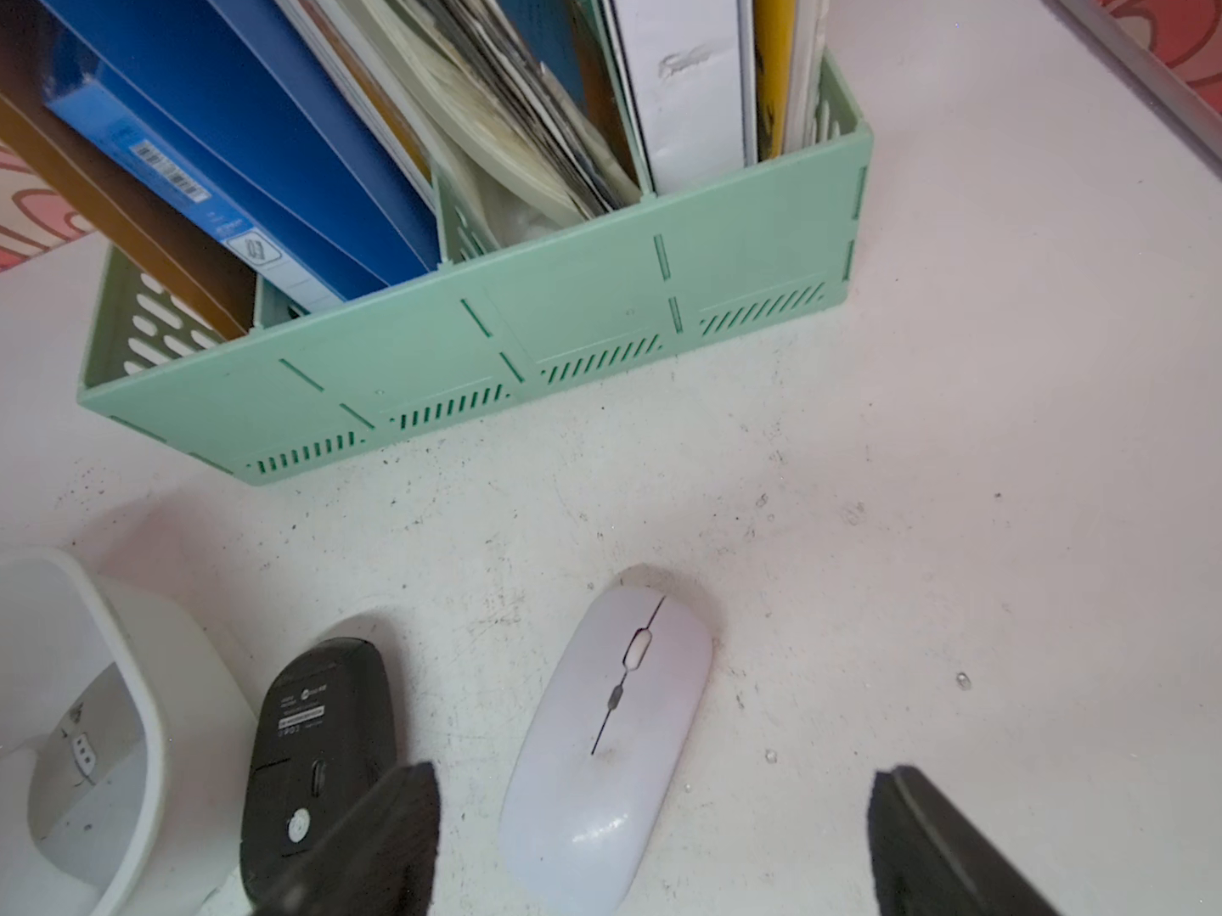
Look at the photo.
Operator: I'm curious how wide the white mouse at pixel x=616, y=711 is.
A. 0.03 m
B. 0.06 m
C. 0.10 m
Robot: B
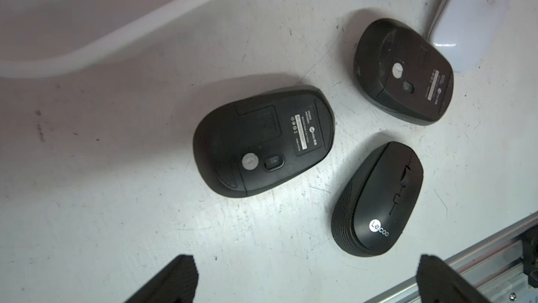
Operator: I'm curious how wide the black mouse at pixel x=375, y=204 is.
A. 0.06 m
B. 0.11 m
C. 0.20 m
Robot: A
